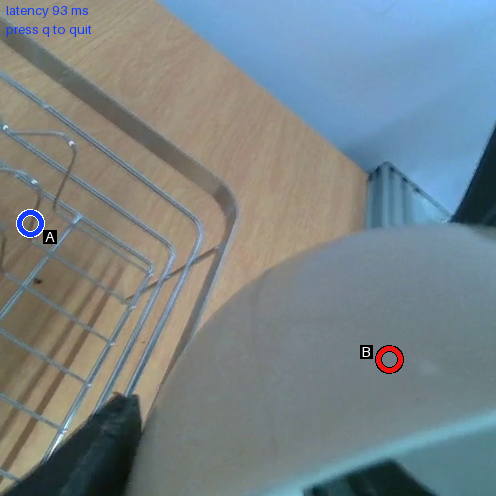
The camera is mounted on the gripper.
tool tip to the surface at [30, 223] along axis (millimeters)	216
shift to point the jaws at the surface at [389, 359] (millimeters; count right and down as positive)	[23, -35]
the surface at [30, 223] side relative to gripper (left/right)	left
